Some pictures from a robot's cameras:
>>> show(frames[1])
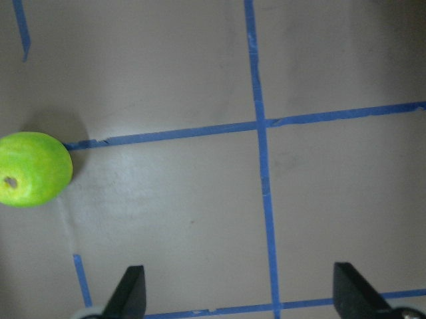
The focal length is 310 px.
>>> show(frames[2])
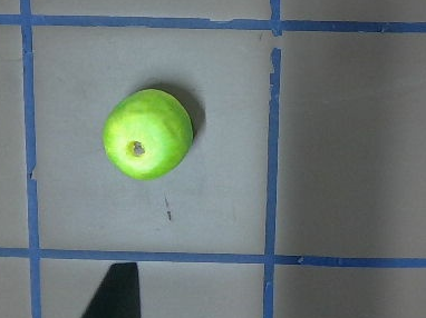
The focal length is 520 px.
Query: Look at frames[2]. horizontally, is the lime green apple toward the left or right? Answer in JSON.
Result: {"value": "left"}
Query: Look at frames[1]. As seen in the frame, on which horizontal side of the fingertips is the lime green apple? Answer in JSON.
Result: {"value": "left"}
